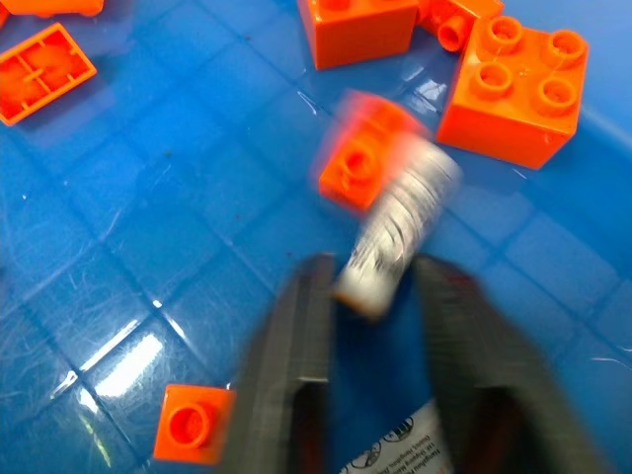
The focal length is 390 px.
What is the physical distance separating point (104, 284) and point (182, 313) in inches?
0.98

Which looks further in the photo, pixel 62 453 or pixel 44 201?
pixel 44 201

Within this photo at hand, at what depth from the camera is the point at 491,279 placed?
0.107m

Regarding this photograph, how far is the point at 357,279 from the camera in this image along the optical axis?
3.86 inches

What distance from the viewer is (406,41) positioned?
0.131 metres

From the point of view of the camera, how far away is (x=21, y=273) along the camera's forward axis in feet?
0.368

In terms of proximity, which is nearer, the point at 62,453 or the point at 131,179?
the point at 62,453

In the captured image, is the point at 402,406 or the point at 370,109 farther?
the point at 370,109

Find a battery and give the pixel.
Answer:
(395,230)

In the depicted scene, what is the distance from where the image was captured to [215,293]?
4.31 inches

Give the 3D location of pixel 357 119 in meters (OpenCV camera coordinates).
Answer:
(0.015, -0.036, 0.121)

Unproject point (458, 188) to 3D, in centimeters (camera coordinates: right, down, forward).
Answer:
(4.4, -1.4, 11.5)

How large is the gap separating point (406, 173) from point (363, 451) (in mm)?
72

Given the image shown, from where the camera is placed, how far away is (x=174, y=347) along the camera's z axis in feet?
0.343

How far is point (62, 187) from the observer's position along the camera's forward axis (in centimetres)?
12.2

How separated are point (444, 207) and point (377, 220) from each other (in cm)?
2.3

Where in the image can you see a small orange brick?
(357,166)

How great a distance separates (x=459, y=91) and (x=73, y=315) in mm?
125

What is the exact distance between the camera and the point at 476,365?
6.3 centimetres
